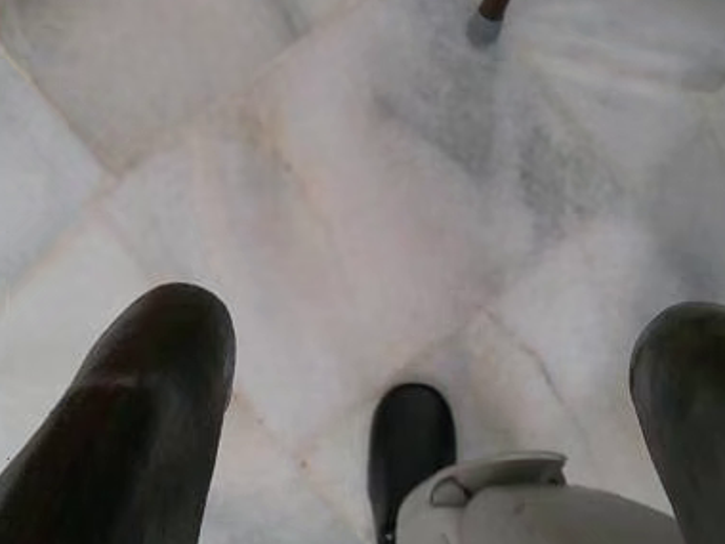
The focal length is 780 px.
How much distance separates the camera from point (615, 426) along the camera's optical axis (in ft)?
2.087

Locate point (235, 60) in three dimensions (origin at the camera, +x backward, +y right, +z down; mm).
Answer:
(-671, -109, -181)

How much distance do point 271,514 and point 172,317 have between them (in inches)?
22.71

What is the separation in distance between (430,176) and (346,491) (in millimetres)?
273

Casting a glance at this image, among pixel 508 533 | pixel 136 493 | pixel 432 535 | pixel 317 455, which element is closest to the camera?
pixel 136 493

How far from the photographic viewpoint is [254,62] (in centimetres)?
67.1

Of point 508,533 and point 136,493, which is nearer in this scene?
point 136,493

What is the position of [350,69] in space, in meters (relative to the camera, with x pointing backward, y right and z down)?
(-0.669, -0.011, -0.173)

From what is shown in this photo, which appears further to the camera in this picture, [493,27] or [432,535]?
[493,27]

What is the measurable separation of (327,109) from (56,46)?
0.239 metres

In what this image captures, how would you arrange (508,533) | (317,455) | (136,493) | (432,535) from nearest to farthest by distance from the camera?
(136,493) < (508,533) < (432,535) < (317,455)

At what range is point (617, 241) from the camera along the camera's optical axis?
652mm

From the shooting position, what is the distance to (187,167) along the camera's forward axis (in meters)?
0.663

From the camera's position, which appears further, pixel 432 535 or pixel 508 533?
pixel 432 535

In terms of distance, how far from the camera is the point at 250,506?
24.98 inches

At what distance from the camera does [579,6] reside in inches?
26.47

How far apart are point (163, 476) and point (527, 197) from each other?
612 mm

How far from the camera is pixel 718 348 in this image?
0.087 metres

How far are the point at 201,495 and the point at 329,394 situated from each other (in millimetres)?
558

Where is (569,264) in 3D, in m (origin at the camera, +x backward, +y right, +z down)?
(-0.650, 0.174, -0.007)

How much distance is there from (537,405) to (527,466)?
1.135 feet

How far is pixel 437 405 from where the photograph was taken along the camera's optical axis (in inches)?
24.29

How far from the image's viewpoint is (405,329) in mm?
647
